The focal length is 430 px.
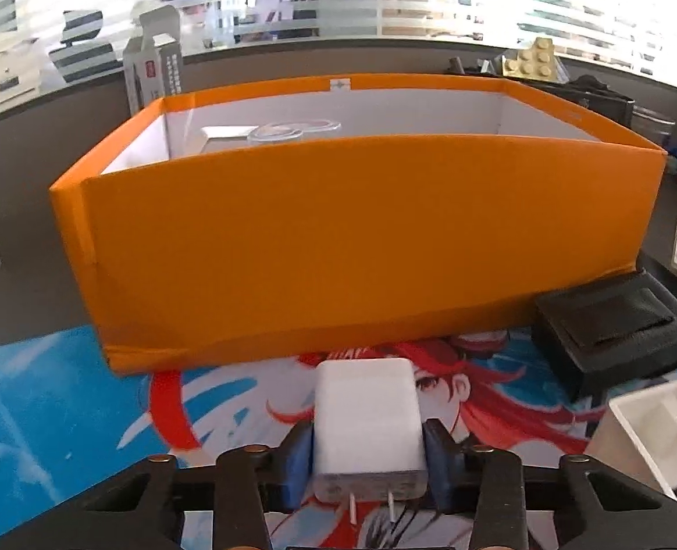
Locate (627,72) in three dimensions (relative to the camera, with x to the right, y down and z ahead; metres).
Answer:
(0.355, -0.272, 0.418)

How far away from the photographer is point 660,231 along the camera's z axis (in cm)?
31.2

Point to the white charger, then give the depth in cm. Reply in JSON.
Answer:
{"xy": [367, 427], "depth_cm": 12.6}

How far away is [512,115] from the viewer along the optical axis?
0.320 meters

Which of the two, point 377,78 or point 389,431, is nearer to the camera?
point 389,431

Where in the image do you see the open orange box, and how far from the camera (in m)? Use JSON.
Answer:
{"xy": [359, 237], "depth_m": 0.167}

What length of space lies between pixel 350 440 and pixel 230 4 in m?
0.413

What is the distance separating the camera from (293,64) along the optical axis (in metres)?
0.396

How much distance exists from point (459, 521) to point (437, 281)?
9.8cm

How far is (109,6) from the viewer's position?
0.334 meters

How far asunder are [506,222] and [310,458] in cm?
12.0

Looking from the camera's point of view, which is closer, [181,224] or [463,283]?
[181,224]

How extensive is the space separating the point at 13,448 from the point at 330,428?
6.52 inches

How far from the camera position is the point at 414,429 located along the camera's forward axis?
12.4cm

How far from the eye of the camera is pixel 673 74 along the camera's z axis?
423 millimetres

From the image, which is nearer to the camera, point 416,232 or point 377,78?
point 416,232

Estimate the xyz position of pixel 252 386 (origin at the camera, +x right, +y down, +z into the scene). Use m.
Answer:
(-0.040, 0.049, 0.189)

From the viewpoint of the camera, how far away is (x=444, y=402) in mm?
176

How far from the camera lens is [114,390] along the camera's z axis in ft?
0.617
